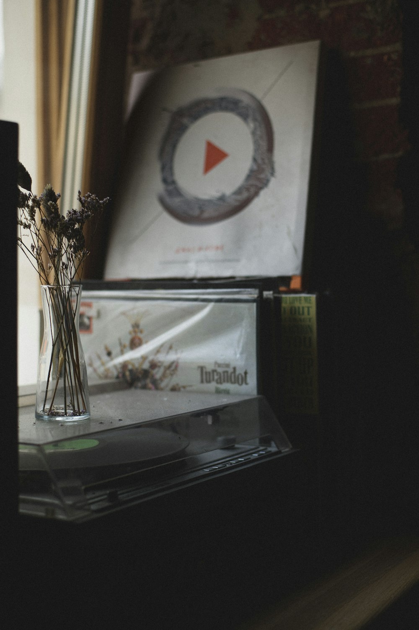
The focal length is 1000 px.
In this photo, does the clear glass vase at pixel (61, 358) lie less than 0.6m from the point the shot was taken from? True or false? false
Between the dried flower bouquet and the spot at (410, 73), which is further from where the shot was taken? the spot at (410, 73)
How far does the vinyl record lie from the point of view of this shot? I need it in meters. about 1.11m
